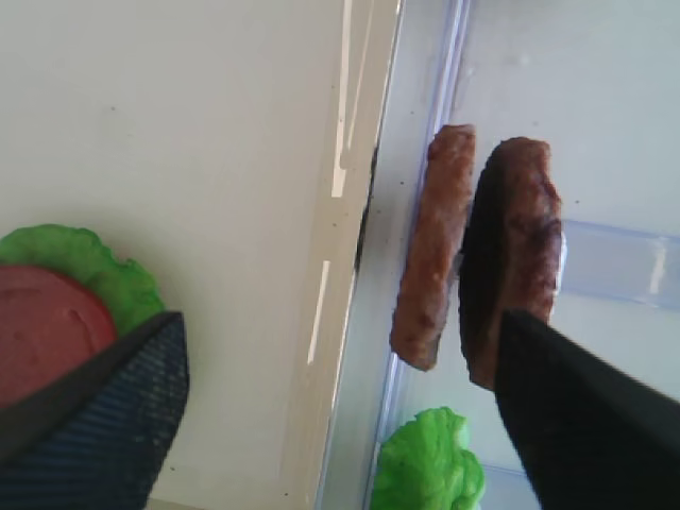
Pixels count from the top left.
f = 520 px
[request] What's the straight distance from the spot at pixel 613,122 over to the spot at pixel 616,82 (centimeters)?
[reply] 1.7 centimetres
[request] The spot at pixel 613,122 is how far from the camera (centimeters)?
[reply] 23.0 centimetres.
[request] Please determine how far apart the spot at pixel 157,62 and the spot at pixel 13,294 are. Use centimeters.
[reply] It's about 12.5 centimetres.
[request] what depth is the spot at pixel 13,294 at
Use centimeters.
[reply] 23.6 centimetres.
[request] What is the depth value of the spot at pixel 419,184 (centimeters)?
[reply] Approximately 24.4 centimetres.
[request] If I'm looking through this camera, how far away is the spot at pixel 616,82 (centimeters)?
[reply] Depth: 22.8 centimetres.
